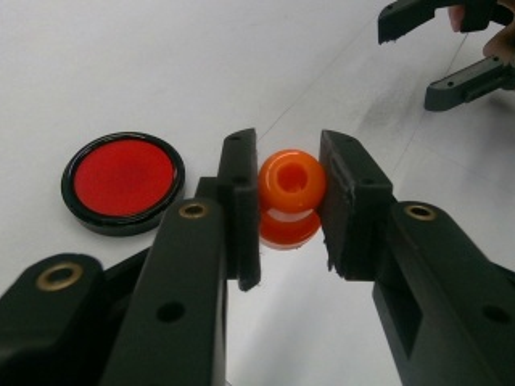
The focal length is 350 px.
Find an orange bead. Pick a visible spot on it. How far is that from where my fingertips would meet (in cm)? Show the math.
Where the fingertips would meet: pixel (279, 178), depth ≈ 10.8 cm
Orange bead: pixel (290, 172), depth ≈ 10.5 cm
Forward = object depth − fingertip depth = 10.5 − 10.8 = -0.3 cm
Right of the fingertips ≈ 0.3 cm
Down from the fingertips ≈ -0.1 cm
Straight-line distance = √(forward² + right² + down²) = √((-0.3)² + 0.3² + (-0.1)²) = 0.4 cm
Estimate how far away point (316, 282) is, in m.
0.20
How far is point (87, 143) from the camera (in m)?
0.21
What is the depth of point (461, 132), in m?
0.28
